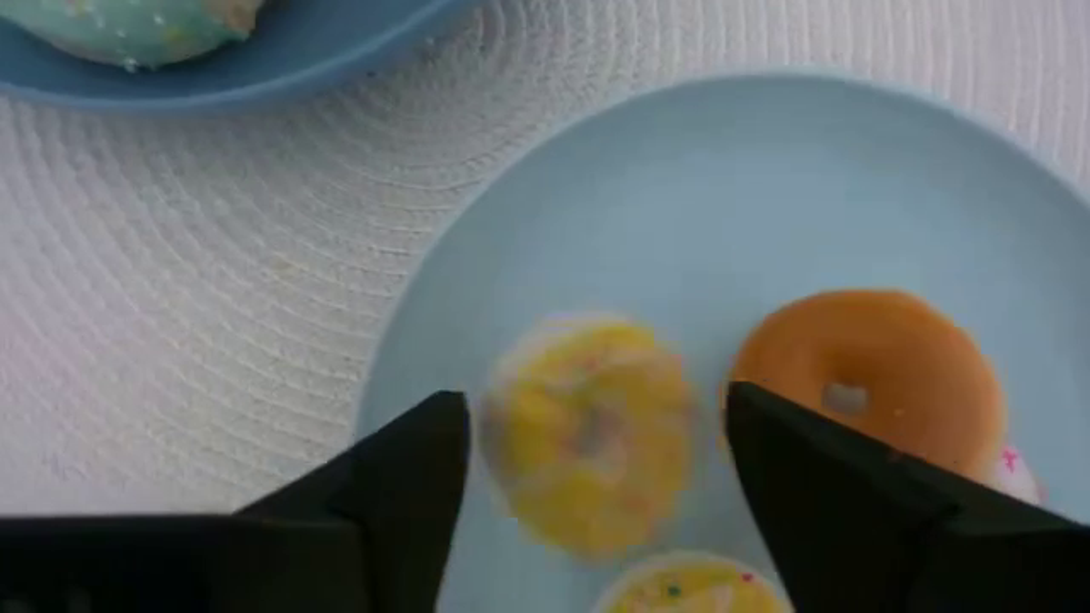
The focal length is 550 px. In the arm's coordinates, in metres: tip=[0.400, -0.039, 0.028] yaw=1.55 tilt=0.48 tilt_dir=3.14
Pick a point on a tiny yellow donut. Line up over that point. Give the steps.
Tiny yellow donut: at (586, 433)
Spot straight below the gripper: (596, 402)
Offset right in the picture: about -0.002 m
Offset up in the picture: about -0.006 m
Picture right, in the arm's axes = (cos(yaw), sin(yaw)) = (cos(1.55), sin(1.55)) = (0.021, 1.000)
Picture up, in the arm's axes = (-sin(yaw), cos(yaw)) = (-1.000, 0.021)
Move = offset right * picture right + offset up * picture up = -0.002 * (0.021, 1.000) + (-0.006) * (-1.000, 0.021) = (0.006, -0.002) m
Target = tip + move = (0.400, -0.039) + (0.006, -0.002) = (0.406, -0.041) m
Distance to move = sqrt(0.006^2 + (-0.002)^2) = 0.006 m
Lined up to begin with (within 0.02 m)? 0.006 < 0.02, so yes
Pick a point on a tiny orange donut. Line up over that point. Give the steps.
Tiny orange donut: at (869, 383)
Spot straight below the gripper: (596, 402)
Offset right in the picture: about 0.056 m
Offset up in the picture: about 0.004 m
Picture right, in the arm's axes = (cos(yaw), sin(yaw)) = (cos(1.55), sin(1.55)) = (0.021, 1.000)
Picture up, in the arm's axes = (-sin(yaw), cos(yaw)) = (-1.000, 0.021)
Move = offset right * picture right + offset up * picture up = 0.056 * (0.021, 1.000) + 0.004 * (-1.000, 0.021) = (-0.003, 0.056) m
Target = tip + move = (0.400, -0.039) + (-0.003, 0.056) = (0.397, 0.017) m
Distance to move = sqrt((-0.003)^2 + 0.056^2) = 0.056 m
Lined up to begin with (within 0.02 m)? 0.056 >= 0.02, so no
